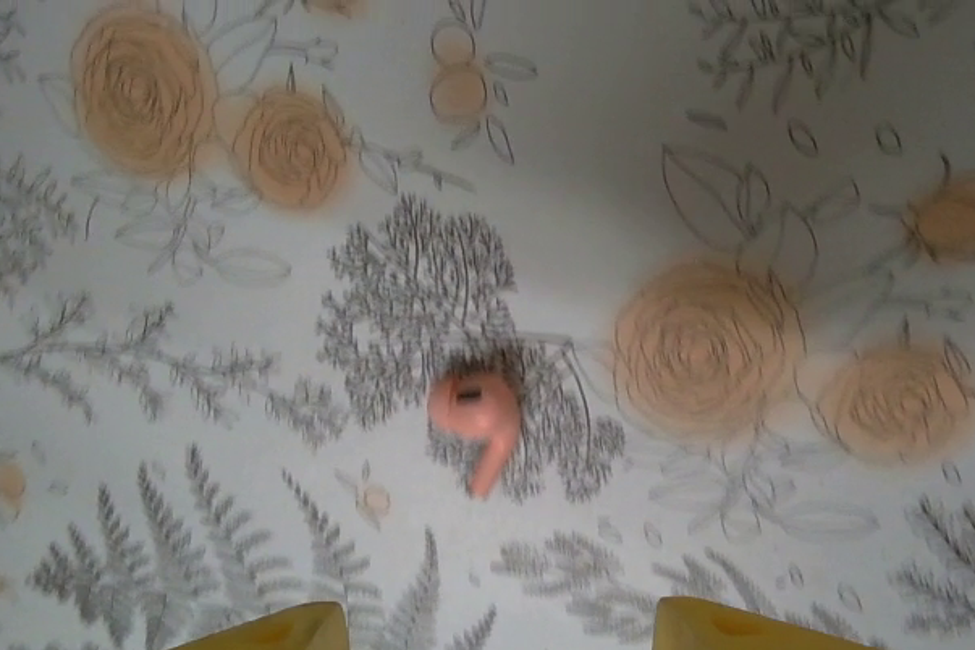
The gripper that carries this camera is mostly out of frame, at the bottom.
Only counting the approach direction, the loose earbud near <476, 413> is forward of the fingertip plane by 5.7 cm.
